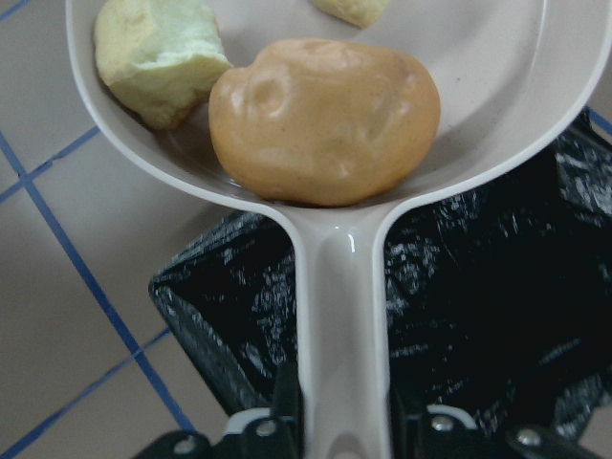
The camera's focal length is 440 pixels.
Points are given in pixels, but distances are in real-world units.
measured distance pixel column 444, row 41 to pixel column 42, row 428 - 18 inches
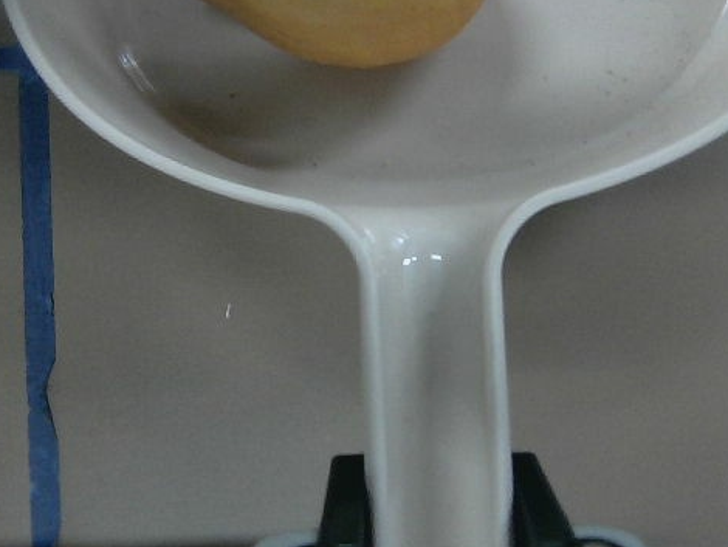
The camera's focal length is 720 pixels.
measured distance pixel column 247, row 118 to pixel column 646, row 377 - 6 inches
